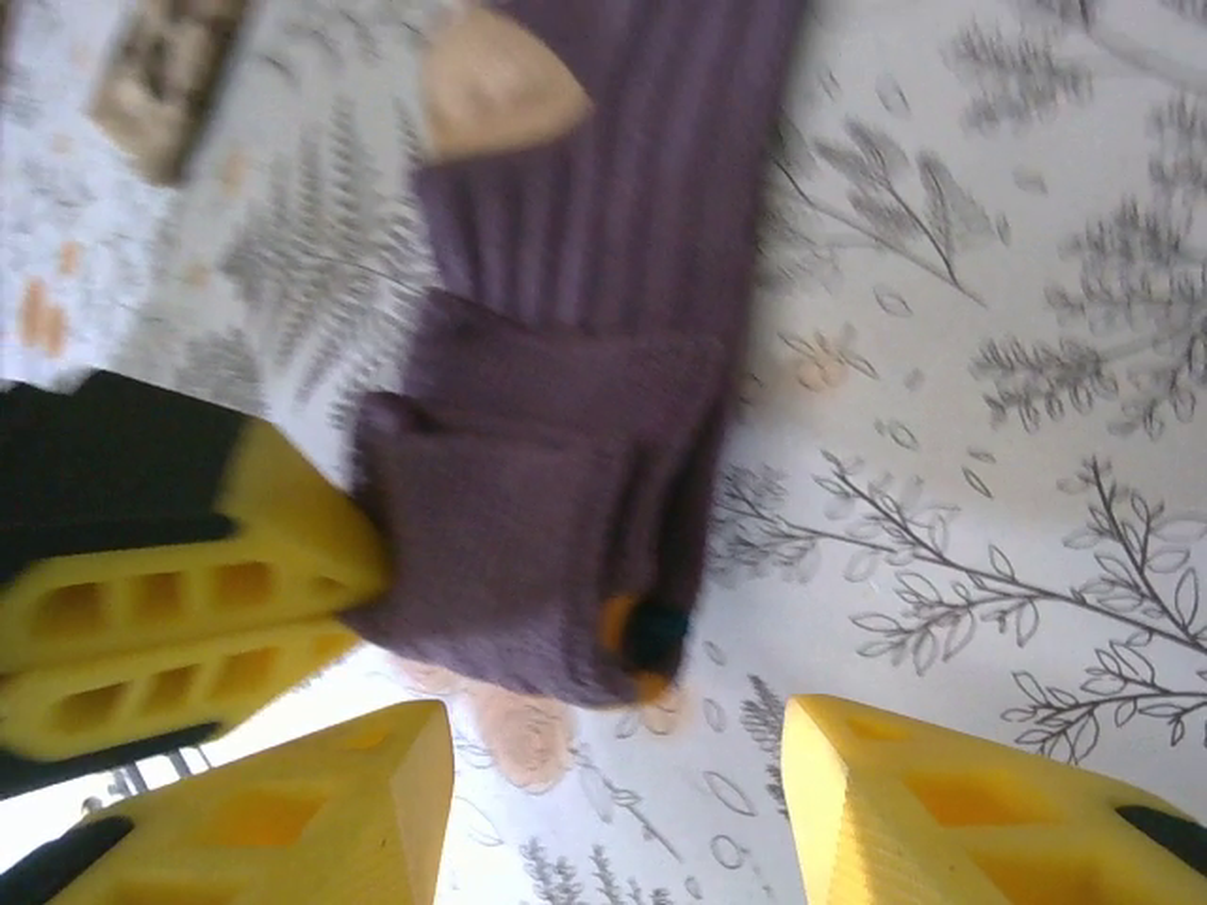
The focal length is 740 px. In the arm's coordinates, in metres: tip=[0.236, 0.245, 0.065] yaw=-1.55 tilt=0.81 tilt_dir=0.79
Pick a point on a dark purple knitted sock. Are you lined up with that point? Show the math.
Dark purple knitted sock: pixel (596, 249)
Spot straight below the gripper: (789, 666)
Offset right in the picture ≈ -0.035 m
Offset up in the picture ≈ 0.086 m
Picture right, in the arm's axes = (cos(yaw), sin(yaw)) = (cos(-1.55), sin(-1.55)) = (0.021, -1.000)
Picture up, in the arm's axes = (-sin(yaw), cos(yaw)) = (1.000, 0.021)
Move = offset right × picture right + offset up × picture up = -0.035 × (0.021, -1.000) + 0.086 × (1.000, 0.021) = (0.085, 0.037) m
New position = tip + move = (0.236, 0.245) + (0.085, 0.037) = (0.321, 0.282) m
Distance to move = √(0.085² + 0.037²) = 0.093 m
Lined up (within 0.02 m)? 0.093 ≥ 0.02, so no
